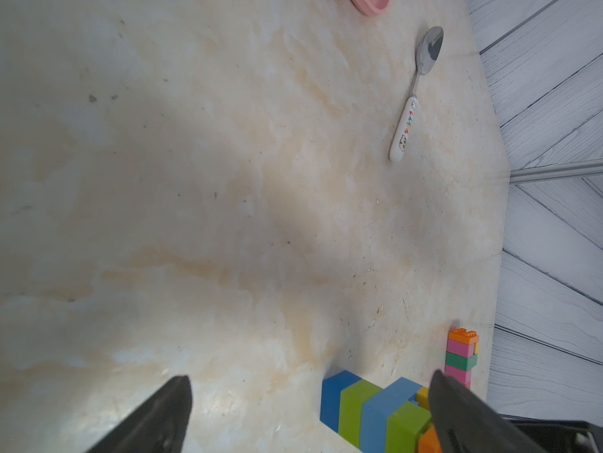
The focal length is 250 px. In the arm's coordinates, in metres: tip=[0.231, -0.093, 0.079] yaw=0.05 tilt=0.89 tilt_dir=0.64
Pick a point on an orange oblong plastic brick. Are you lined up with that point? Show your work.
Orange oblong plastic brick: at (460, 335)
Where the gripper would land if it went straight down: (219, 334)
Error right in the picture ≈ 0.396 m
Error up in the picture ≈ -0.102 m
Picture right, in the arm's axes = (cos(yaw), sin(yaw)) = (cos(0.05), sin(0.05)) = (0.999, 0.050)
Picture up, in the arm's axes = (-sin(yaw), cos(yaw)) = (-0.050, 0.999)
Move = error right · picture right + error up · picture up = 0.396 · (0.999, 0.050) + (-0.102) · (-0.050, 0.999) = (0.401, -0.082) m
Goal = tip + move = (0.231, -0.093) + (0.401, -0.082) = (0.632, -0.175) m
Distance to move = √(0.401² + (-0.082)²) = 0.409 m
Lined up (within 0.02 m)? 0.409 ≥ 0.02, so no
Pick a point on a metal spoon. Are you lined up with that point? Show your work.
Metal spoon: at (430, 44)
Where the gripper would land if it went straight down: (219, 334)
Error right in the picture ≈ 0.253 m
Error up in the picture ≈ 0.260 m
Picture right, in the arm's axes = (cos(yaw), sin(yaw)) = (cos(0.05), sin(0.05)) = (0.999, 0.050)
Picture up, in the arm's axes = (-sin(yaw), cos(yaw)) = (-0.050, 0.999)
Move = error right · picture right + error up · picture up = 0.253 · (0.999, 0.050) + 0.260 · (-0.050, 0.999) = (0.240, 0.272) m
Goal = tip + move = (0.231, -0.093) + (0.240, 0.272) = (0.471, 0.179) m
Distance to move = √(0.240² + 0.272²) = 0.363 m
Lined up (within 0.02 m)? 0.363 ≥ 0.02, so no
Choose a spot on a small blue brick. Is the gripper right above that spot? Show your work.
Small blue brick: at (340, 381)
Where the gripper would land if it went straight down: (219, 334)
Error right in the picture ≈ 0.099 m
Error up in the picture ≈ -0.060 m
Picture right, in the arm's axes = (cos(yaw), sin(yaw)) = (cos(0.05), sin(0.05)) = (0.999, 0.050)
Picture up, in the arm's axes = (-sin(yaw), cos(yaw)) = (-0.050, 0.999)
Move = error right · picture right + error up · picture up = 0.099 · (0.999, 0.050) + (-0.060) · (-0.050, 0.999) = (0.102, -0.055) m
Goal = tip + move = (0.231, -0.093) + (0.102, -0.055) = (0.333, -0.148) m
Distance to move = √(0.102² + (-0.055)²) = 0.116 m
Lined up (within 0.02 m)? 0.116 ≥ 0.02, so no
